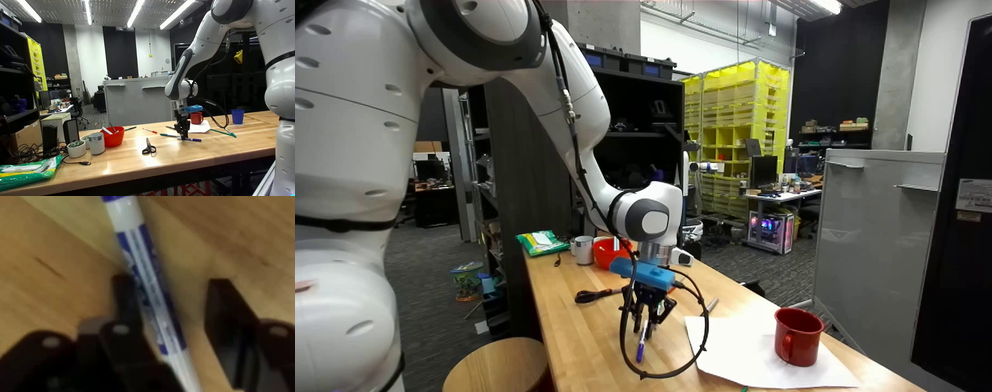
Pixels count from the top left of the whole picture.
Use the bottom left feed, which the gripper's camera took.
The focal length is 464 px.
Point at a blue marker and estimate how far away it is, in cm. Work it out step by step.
Position in the image: (135, 236)
Endpoints: (119, 242), (148, 232)
Apparent span = sqrt((148 - 119)^2 + (242 - 232)^2) = 31 px
Actual span: about 1.1 cm
Distance = focal length * actual span / apparent span = 464 * 1.1 / 31 = 16.5 cm
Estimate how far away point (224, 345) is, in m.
0.155
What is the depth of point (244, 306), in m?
0.144
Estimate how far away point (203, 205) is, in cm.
16.7
